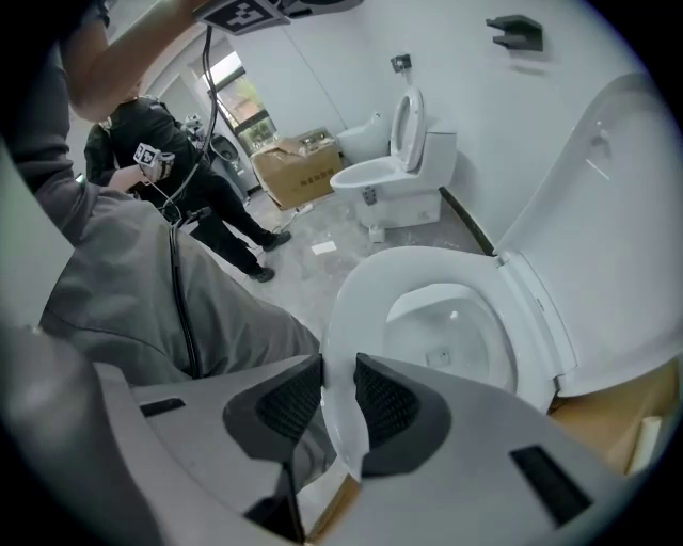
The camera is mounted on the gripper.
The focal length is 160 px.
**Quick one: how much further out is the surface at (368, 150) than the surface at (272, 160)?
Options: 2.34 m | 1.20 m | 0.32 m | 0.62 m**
0.32 m

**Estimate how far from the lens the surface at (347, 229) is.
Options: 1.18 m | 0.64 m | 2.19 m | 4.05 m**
1.18 m

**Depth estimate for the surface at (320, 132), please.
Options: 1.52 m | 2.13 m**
1.52 m

